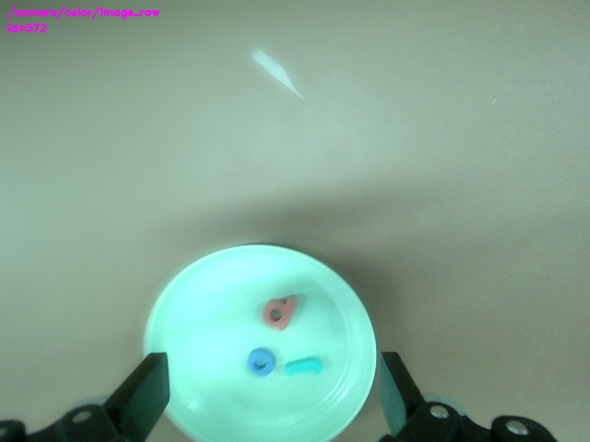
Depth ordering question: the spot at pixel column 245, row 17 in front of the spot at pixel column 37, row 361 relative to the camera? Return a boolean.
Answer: true
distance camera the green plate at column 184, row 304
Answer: 31.3 cm
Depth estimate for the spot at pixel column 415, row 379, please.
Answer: 33.1 cm
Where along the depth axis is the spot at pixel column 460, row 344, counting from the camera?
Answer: 32.5 cm
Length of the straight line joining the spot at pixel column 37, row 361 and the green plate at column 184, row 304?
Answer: 16.0 cm
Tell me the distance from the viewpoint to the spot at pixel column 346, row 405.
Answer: 31.5 cm
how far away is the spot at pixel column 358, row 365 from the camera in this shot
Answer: 31.2 cm
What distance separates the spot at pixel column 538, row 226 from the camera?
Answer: 30.8 cm
